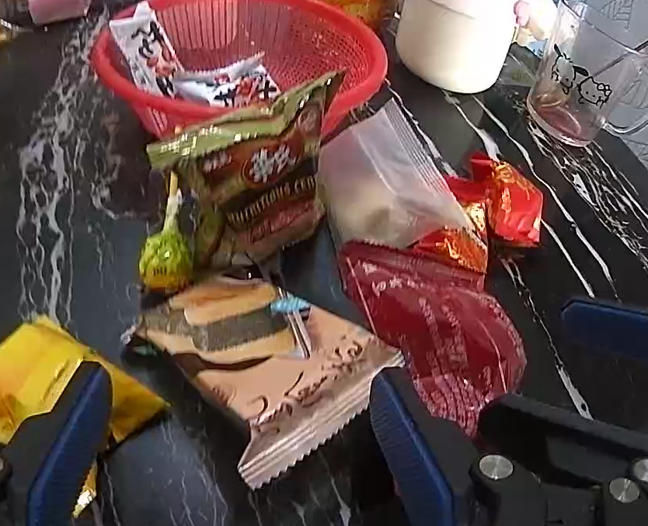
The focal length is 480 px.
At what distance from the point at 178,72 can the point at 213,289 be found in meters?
0.15

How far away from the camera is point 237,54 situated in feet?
1.14

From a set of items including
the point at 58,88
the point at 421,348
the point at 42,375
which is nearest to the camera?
the point at 42,375

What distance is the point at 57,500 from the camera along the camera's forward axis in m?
0.07

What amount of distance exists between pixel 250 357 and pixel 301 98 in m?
0.10

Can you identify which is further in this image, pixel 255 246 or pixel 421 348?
pixel 255 246

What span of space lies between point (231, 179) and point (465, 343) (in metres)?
0.11

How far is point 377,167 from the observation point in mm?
230

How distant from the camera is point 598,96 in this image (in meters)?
0.33

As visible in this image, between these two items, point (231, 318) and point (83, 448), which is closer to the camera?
point (83, 448)

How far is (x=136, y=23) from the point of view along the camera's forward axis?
242 mm

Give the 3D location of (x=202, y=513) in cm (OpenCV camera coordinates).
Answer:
(-4.2, 9.6, 15.9)

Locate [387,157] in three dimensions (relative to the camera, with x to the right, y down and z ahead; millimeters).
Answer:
(33, -52, 236)

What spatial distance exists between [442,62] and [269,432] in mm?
324

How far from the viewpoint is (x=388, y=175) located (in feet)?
0.75

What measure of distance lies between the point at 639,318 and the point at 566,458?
7.4 cm

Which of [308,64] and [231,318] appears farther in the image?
[308,64]

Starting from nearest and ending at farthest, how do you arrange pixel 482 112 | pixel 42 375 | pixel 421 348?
1. pixel 42 375
2. pixel 421 348
3. pixel 482 112

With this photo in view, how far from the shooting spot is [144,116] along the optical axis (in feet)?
0.80

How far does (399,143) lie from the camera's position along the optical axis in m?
0.24

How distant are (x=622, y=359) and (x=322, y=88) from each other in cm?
23.2

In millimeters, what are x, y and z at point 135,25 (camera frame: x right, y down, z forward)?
(-107, -143, 242)

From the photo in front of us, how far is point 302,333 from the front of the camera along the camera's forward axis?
16.9 cm
